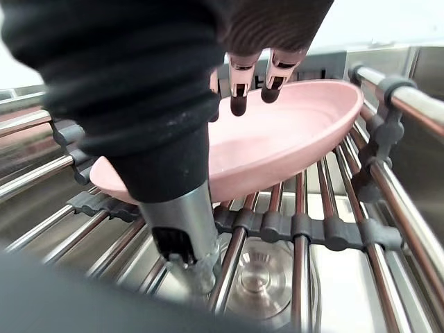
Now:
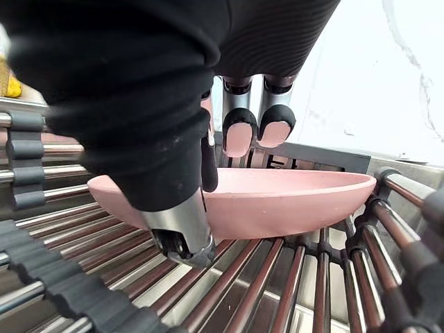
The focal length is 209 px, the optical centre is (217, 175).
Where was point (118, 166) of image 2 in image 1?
on the gripper
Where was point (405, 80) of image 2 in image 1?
out of view
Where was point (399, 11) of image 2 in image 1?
out of view
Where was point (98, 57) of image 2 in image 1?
on the gripper
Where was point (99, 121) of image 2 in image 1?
on the gripper
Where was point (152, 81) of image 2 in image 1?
on the gripper
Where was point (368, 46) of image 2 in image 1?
out of view
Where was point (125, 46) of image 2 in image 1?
on the gripper
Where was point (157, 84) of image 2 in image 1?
on the gripper
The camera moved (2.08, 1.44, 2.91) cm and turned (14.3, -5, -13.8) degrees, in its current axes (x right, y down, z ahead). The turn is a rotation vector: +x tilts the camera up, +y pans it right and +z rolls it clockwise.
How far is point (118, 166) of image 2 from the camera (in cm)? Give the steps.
In image 1: it moves with the camera, so can't triangulate
Depth by eye: about 5.0 cm
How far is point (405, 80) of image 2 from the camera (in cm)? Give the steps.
In image 1: out of view, so can't triangulate
Depth by eye: about 32.5 cm
